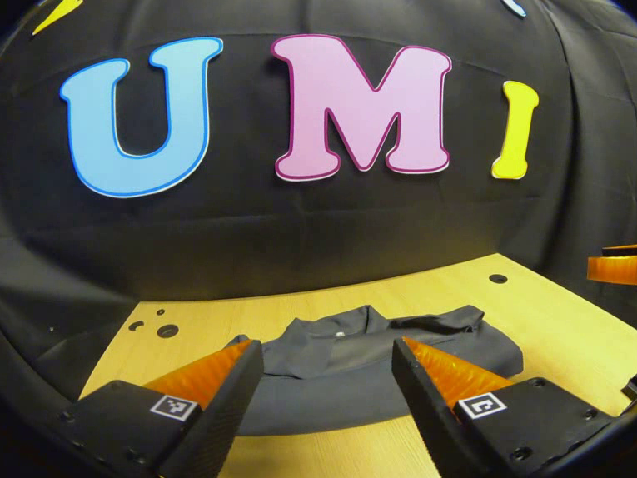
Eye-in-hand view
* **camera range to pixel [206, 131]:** 15.5 in
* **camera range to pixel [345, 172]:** 19.0 in
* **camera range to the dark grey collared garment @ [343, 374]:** 15.5 in
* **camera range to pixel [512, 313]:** 18.3 in
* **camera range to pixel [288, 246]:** 22.2 in
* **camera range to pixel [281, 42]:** 13.2 in
